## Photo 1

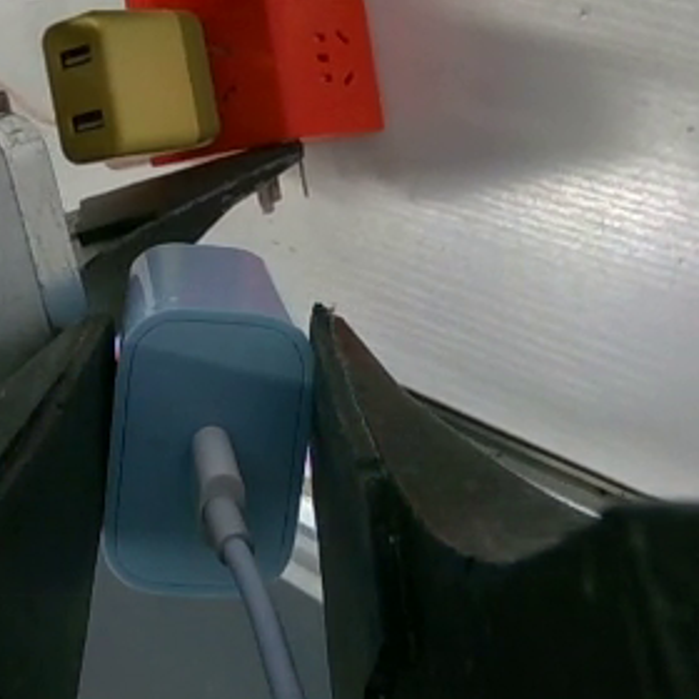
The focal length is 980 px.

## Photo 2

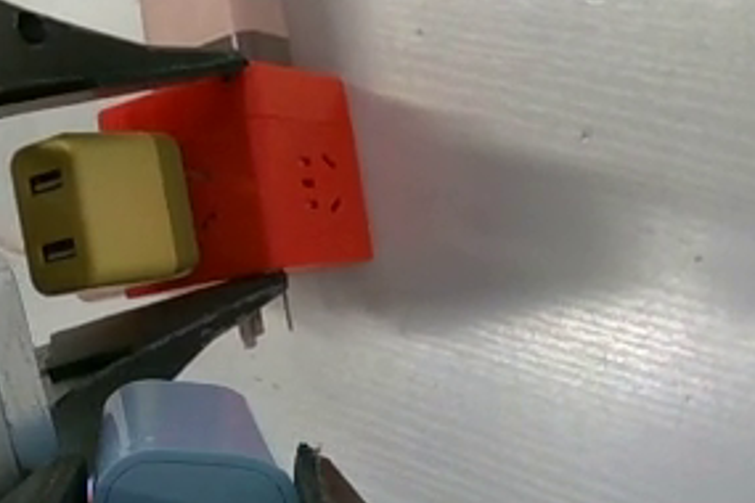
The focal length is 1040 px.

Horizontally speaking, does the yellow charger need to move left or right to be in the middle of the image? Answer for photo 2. Right
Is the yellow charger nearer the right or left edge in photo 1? Left
